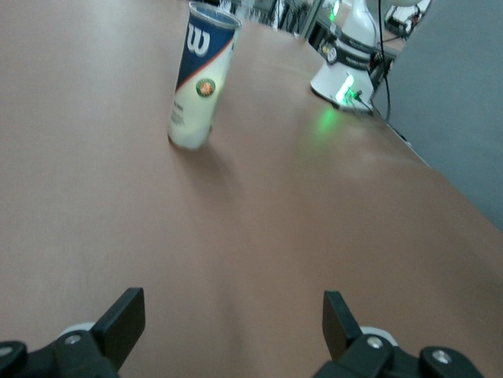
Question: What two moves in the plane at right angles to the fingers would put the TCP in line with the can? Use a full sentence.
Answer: To line the gripper up with the can, it should move 6.7 cm to the left and 20.4 cm up.

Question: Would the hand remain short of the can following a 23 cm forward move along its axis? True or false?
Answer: true

